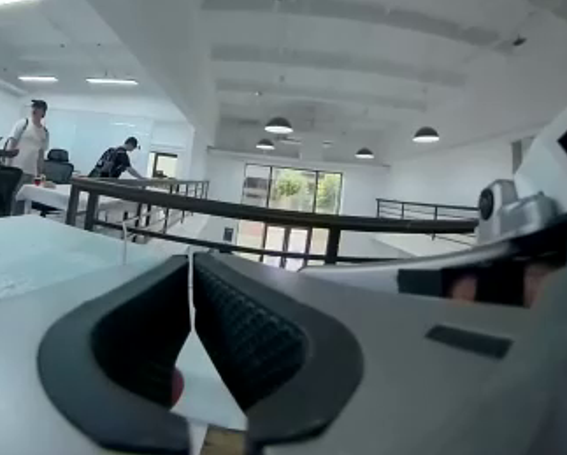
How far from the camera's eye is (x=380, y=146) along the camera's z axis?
6.337 metres

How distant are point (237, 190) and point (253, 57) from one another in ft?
9.626

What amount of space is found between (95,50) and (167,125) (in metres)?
2.287

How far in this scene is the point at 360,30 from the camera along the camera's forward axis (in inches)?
137.22

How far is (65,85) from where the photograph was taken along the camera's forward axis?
386.4 cm

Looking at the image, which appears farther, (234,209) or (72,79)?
(72,79)

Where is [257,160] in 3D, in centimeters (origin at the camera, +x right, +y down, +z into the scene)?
(-53.8, -143.7, 578.2)

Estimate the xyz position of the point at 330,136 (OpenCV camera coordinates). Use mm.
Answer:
(1168, -2023, 6102)

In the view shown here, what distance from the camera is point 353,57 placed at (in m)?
4.355

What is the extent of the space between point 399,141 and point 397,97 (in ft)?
3.573

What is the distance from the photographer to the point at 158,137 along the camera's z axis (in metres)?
4.696

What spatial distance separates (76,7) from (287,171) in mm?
5296

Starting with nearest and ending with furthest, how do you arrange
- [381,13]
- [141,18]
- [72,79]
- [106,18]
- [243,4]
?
[106,18]
[141,18]
[243,4]
[381,13]
[72,79]

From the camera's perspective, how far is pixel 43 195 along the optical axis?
1856 mm

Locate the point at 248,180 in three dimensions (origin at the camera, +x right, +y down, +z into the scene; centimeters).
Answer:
(-74.9, -102.6, 589.6)

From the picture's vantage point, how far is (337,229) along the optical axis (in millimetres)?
1460

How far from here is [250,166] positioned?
229.75 inches

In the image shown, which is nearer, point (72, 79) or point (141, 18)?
point (141, 18)

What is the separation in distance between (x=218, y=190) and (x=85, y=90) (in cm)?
384.1

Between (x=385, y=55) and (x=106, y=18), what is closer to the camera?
(x=106, y=18)

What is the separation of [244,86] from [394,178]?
13.641 feet

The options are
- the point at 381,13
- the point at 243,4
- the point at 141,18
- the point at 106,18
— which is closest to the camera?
the point at 106,18

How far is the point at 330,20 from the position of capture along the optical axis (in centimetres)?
319.4
